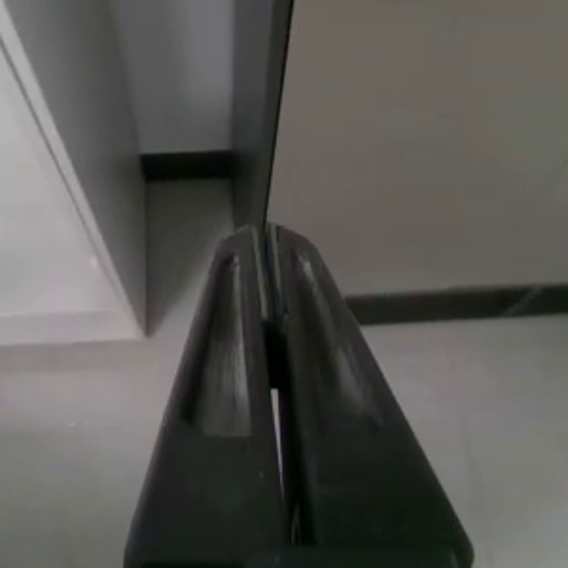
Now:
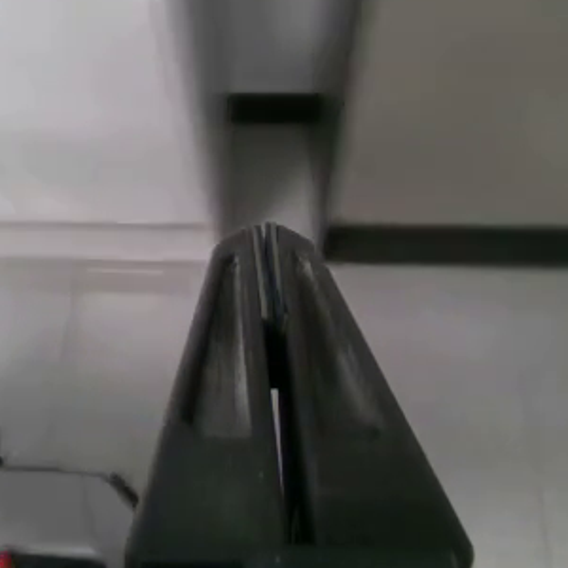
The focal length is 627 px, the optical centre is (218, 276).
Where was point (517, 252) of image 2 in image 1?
[445, 315]
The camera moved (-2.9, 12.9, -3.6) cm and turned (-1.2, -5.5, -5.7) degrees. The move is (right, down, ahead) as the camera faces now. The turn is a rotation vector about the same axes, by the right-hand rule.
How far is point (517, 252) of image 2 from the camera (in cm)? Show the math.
In image 1: (445, 315)
Lens distortion: small
Without the rotation = (445, 315) rotated by (1.2, 5.5, 5.7) degrees = (511, 329)
Disparity in y = 329 - 252 = 77 px
Pixels from centre = 329 - 276 = 53 px
Depth = (focal length * move down - pixels from centre * move ahead) / disparity = (627 * 12.9 - 53 * (-3.6)) / 77 = (8088.3 - (-190.8)) / 77 = 8279.1 / 77 = 107.5 cm
